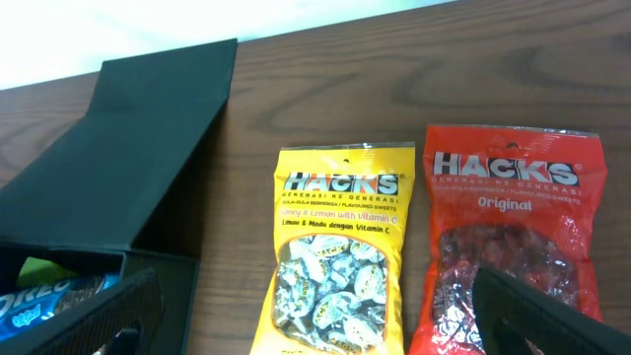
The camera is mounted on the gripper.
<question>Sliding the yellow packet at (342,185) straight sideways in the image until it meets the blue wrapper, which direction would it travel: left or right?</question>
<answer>Left.</answer>
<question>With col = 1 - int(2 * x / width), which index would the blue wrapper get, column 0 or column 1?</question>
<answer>Column 1.</answer>
